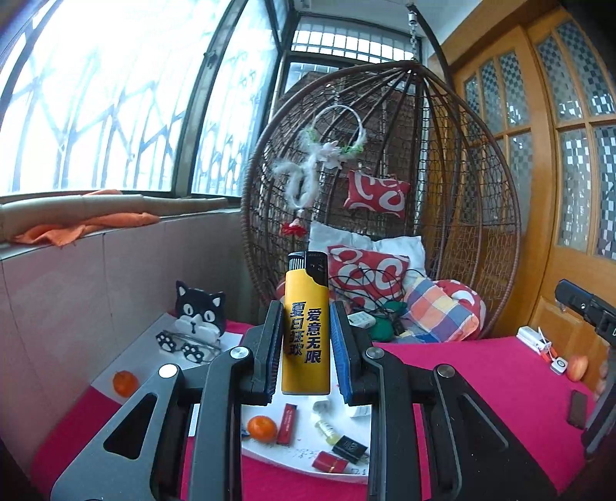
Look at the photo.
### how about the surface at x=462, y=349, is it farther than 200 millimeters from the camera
yep

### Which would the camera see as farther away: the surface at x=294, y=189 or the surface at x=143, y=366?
surface at x=294, y=189

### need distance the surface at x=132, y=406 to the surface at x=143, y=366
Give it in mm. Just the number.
397

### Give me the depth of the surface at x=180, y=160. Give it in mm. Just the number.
663

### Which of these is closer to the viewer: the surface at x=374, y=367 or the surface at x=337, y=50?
surface at x=374, y=367

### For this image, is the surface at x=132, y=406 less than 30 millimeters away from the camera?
nope

